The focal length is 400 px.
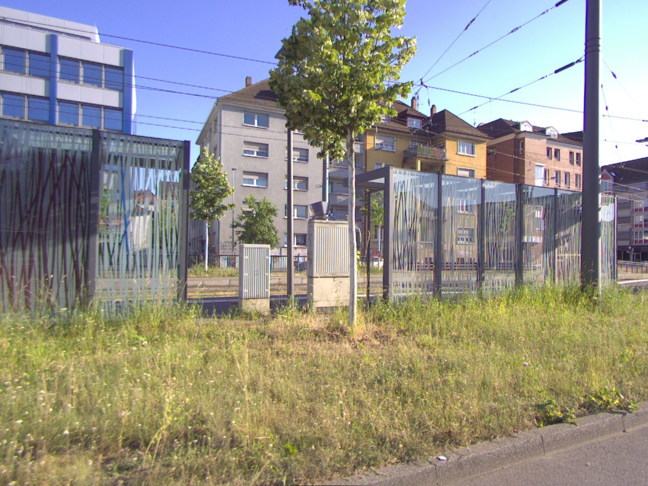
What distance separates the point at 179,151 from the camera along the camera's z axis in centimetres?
606

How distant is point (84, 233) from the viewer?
569 centimetres

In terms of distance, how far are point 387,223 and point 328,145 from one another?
2.23m

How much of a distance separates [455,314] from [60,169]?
6346 mm

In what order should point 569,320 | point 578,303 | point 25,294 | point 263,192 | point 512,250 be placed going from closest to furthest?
point 25,294, point 569,320, point 578,303, point 512,250, point 263,192

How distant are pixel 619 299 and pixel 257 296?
7.68m

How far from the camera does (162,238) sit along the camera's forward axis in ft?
19.4

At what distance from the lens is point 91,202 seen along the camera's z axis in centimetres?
553

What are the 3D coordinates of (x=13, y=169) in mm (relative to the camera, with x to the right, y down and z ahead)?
(-4108, -932, 5338)

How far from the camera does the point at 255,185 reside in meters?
38.3

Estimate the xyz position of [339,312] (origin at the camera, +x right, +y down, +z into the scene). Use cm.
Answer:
(24, 100, 596)

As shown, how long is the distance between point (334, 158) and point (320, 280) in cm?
213

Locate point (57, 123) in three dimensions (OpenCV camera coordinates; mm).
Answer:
(-3583, -1547, 5425)

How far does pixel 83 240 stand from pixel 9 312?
125 cm

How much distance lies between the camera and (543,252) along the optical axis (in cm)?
968

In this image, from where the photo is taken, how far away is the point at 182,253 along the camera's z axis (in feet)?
19.8

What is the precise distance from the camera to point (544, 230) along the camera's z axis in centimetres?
970

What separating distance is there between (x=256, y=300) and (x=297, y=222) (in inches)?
1319

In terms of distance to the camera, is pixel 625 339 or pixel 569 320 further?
pixel 569 320

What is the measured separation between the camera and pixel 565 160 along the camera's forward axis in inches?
2218

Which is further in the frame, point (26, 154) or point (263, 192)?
point (263, 192)

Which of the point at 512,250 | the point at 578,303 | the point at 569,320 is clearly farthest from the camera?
the point at 512,250

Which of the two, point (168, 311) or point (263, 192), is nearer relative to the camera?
point (168, 311)
